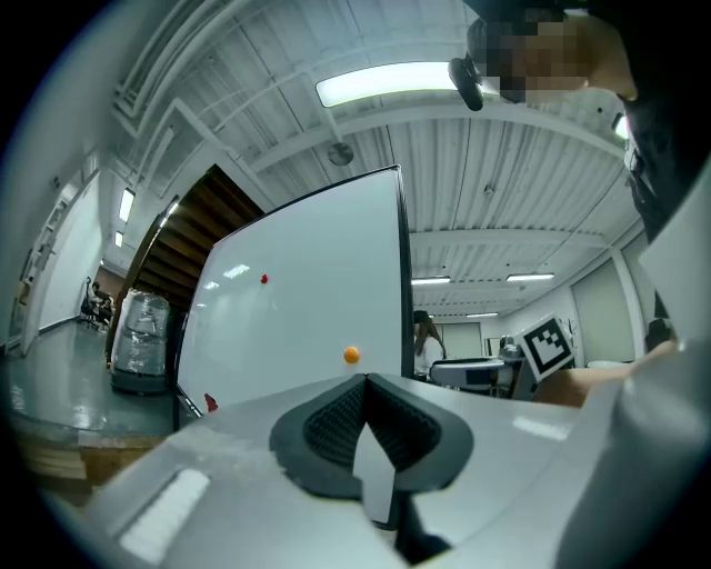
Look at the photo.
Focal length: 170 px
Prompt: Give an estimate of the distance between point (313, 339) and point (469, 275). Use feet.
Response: 12.8 feet

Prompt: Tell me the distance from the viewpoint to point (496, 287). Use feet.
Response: 11.0 feet

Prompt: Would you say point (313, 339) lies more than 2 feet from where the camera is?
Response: no

